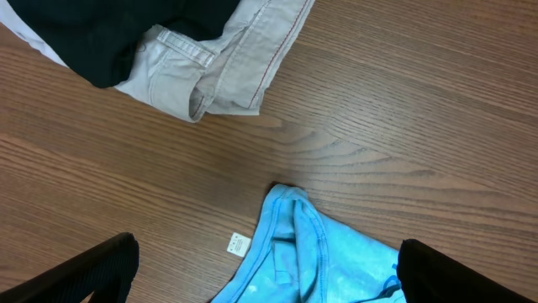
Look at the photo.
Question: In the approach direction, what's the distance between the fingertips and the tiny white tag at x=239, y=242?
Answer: 0.180 metres

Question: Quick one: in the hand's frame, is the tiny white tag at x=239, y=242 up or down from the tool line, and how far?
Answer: down by 0.174 metres

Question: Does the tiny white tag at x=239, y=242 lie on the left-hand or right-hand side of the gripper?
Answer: left

